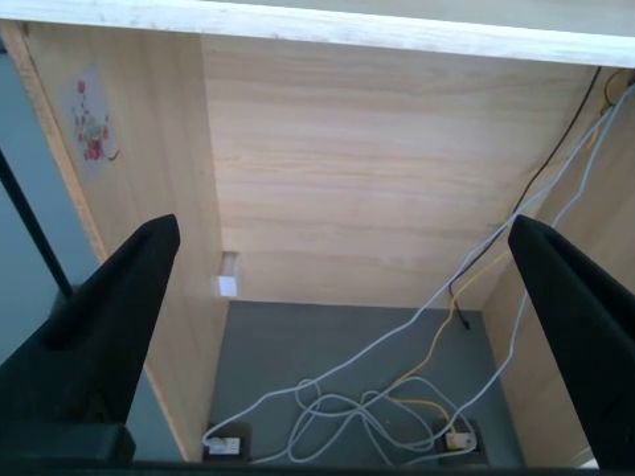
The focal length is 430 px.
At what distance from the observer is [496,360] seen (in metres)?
1.209

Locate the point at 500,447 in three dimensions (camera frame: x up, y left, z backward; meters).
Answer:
(-0.518, -0.452, -1.083)

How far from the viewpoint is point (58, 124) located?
0.291 metres

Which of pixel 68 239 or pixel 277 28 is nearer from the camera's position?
pixel 277 28

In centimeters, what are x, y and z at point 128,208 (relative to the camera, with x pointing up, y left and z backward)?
(2.9, 18.6, -43.6)

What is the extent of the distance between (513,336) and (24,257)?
1.435m

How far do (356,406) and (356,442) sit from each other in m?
0.084

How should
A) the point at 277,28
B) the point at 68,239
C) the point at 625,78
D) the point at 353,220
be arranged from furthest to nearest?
the point at 68,239 → the point at 353,220 → the point at 625,78 → the point at 277,28

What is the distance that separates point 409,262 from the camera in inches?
46.27

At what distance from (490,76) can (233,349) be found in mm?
884

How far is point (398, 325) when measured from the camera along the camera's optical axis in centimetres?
126.6

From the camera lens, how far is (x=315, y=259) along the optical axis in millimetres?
1159

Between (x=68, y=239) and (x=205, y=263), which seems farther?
(x=68, y=239)

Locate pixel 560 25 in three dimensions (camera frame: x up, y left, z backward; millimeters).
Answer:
(116, -133, -244)

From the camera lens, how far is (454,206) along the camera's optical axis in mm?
1041

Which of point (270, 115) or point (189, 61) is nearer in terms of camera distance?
point (189, 61)

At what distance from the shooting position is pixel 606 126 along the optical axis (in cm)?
84.4

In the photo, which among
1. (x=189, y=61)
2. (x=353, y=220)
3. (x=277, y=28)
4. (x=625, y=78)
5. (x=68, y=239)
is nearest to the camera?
(x=277, y=28)

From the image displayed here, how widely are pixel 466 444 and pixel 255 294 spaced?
667 mm

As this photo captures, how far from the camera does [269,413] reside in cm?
108.3

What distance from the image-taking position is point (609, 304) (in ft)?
0.315

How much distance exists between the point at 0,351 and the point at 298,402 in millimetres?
826

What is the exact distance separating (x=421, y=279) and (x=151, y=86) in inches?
36.05
